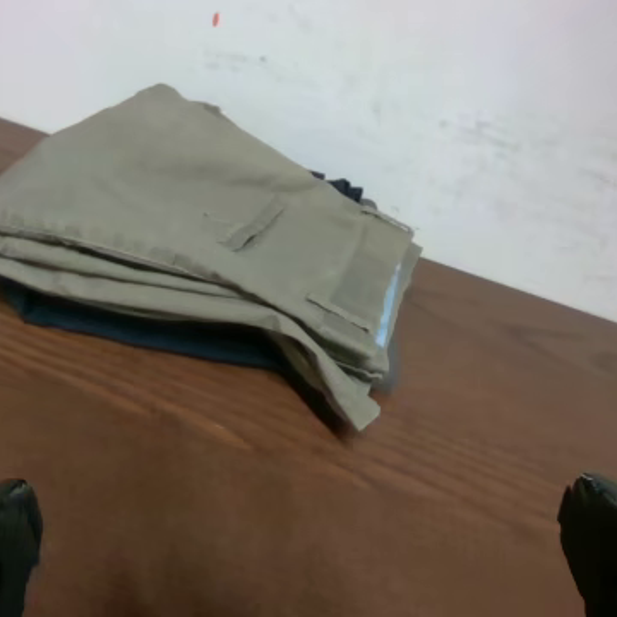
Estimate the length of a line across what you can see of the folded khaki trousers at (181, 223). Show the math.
Physical span ~ 28.3 cm
Edge pixels: (24, 156), (396, 316)
Span in pixels = sqrt((396 - 24)**2 + (316 - 156)**2) = 405 px
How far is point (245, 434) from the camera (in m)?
0.325
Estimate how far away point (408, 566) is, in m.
0.283
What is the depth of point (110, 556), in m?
0.243
